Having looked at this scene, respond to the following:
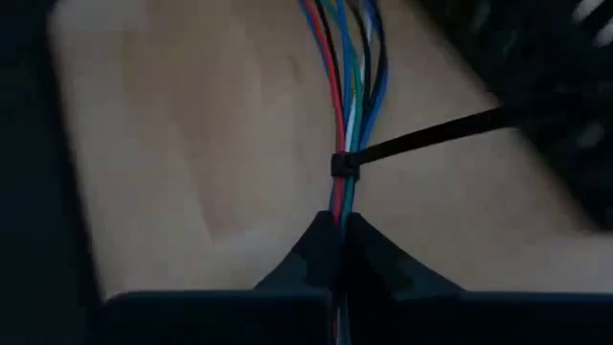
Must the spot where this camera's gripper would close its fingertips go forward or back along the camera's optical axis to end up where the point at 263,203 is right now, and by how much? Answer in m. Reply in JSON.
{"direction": "forward", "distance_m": 0.027}

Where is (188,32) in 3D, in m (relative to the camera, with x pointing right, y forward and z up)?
(-0.062, 0.162, 0.074)

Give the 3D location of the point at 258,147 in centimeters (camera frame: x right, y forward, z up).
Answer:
(-2.3, 14.3, 1.2)

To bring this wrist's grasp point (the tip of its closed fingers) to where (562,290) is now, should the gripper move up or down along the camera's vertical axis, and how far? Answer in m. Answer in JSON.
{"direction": "down", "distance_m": 0.028}

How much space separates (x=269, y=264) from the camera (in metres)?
0.129

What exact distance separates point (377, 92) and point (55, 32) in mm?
174

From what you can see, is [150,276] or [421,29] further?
[421,29]

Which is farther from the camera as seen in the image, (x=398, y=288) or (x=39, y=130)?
(x=39, y=130)

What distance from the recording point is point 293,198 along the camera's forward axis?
0.136 metres

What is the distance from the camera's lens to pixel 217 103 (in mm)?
150

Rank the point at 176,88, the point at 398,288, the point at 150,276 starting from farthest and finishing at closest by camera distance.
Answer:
the point at 176,88 → the point at 150,276 → the point at 398,288

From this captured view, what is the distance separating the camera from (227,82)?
153mm

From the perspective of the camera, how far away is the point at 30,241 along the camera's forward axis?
13.4 centimetres

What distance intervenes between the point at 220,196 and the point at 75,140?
7.9 centimetres

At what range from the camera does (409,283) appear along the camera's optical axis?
61mm

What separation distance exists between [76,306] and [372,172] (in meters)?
0.134

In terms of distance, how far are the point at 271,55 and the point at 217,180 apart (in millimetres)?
68

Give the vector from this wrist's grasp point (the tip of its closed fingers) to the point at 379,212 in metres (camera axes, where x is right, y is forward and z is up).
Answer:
(0.020, 0.024, 0.002)

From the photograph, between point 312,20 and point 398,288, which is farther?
point 312,20

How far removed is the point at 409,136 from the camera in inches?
5.55

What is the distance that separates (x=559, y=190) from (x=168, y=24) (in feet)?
0.668

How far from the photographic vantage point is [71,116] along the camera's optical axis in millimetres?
152

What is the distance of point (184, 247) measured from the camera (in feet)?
0.435

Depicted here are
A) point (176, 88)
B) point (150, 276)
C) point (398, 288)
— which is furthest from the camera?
point (176, 88)

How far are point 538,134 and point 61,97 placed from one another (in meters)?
0.228

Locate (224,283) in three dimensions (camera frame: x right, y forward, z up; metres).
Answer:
(-0.034, 0.128, -0.045)

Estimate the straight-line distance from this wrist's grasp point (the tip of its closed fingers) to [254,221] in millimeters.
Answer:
42
